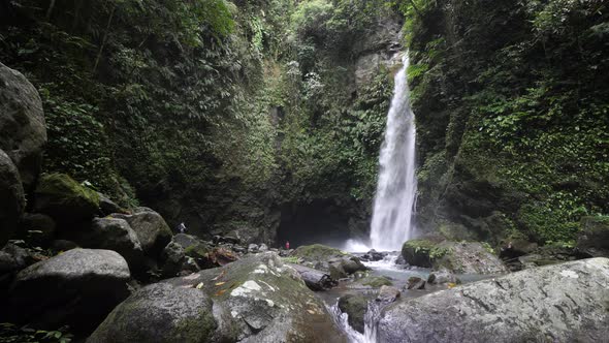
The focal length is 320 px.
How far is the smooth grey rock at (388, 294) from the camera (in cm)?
498.4
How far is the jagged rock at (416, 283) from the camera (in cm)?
583.0
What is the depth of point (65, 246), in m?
3.629
